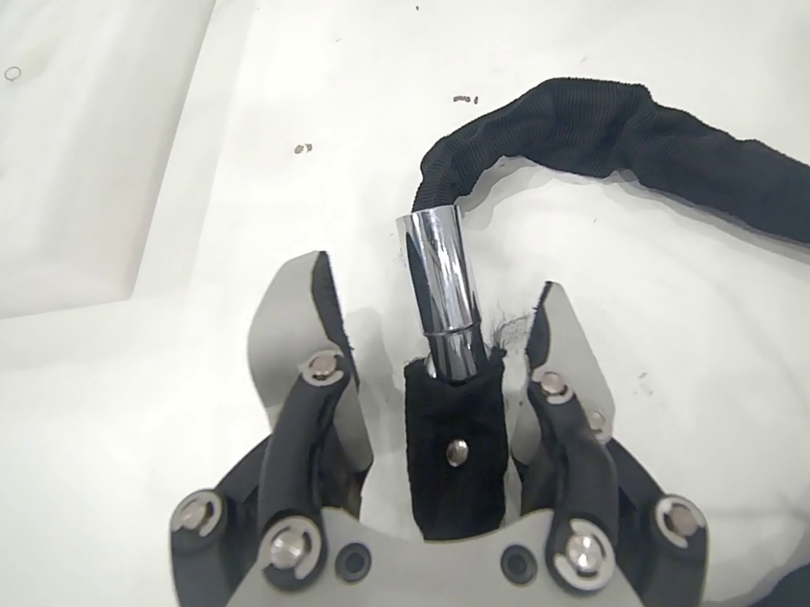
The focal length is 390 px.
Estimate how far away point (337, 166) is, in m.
0.18
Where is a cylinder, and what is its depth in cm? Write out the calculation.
Position in the image: (442, 282)
Edges: (426, 208), (465, 381)
Apparent span = sqrt((465 - 426)**2 + (381 - 208)**2) = 177 px
Physical span ~ 5.0 cm
Depth = focal length * physical span / apparent span = 390 * 5.0 / 177 = 11.0 cm
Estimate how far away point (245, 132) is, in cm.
19.8
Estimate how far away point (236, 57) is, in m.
0.23
